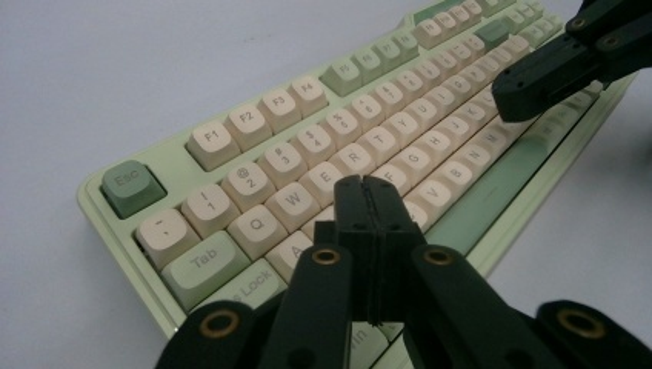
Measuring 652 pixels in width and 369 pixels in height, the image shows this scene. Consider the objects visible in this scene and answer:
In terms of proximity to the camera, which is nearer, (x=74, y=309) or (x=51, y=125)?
(x=74, y=309)

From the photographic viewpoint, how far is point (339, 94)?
0.619 feet

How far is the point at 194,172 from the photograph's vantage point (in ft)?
0.482

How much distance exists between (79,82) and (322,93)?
0.163m

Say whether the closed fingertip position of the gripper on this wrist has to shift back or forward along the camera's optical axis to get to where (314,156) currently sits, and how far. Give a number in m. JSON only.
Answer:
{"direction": "forward", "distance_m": 0.042}

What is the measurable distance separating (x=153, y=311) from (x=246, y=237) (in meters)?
0.040

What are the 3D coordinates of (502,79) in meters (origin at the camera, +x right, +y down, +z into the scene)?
(0.089, -0.054, 0.168)

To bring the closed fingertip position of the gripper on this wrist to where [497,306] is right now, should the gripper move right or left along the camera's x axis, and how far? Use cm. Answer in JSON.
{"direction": "right", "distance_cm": 1.9}

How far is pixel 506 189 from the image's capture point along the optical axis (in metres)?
0.163

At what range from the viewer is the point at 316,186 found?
0.147 meters

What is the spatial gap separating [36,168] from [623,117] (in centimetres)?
39.1

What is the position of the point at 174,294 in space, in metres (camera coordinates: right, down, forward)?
(-0.054, 0.039, 0.118)

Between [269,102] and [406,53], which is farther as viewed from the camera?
[406,53]

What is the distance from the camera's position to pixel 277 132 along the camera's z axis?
0.168 metres

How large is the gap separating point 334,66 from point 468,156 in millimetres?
87

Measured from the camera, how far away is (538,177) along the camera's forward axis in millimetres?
175

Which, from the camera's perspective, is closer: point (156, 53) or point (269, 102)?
point (269, 102)

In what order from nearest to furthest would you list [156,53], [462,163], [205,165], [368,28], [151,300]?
1. [151,300]
2. [205,165]
3. [462,163]
4. [156,53]
5. [368,28]

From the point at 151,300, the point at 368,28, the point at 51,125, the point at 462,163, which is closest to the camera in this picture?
the point at 151,300

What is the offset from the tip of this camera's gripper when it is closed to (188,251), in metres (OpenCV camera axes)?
(-0.061, 0.018, 0.011)

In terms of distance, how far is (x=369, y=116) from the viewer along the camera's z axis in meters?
0.174

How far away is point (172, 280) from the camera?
11.6cm

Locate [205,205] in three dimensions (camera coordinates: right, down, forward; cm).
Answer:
(-4.8, 0.8, 13.1)

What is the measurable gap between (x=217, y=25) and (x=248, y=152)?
17.1 centimetres

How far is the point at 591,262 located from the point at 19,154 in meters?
0.309

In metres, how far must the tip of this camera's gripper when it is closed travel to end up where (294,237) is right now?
0.032

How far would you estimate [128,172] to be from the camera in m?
0.131
